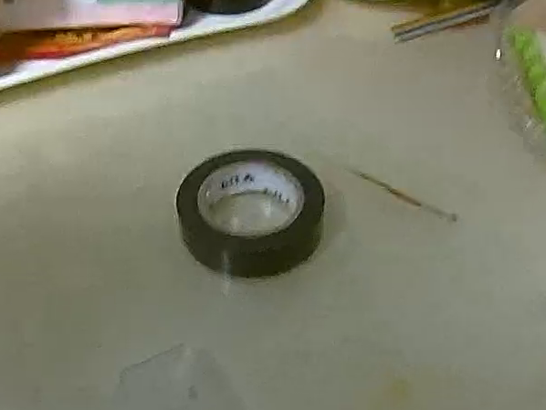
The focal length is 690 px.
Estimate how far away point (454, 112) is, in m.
0.392
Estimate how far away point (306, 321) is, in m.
0.307
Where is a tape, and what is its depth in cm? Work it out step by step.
Location: (252, 213)
Edges: (176, 214), (324, 214)
Apparent size = 324 - 176 = 148 px
Physical size ~ 7.1 cm
Depth = focal length * physical size / apparent size = 690 * 7.1 / 148 = 33.1 cm
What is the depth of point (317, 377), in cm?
29.0
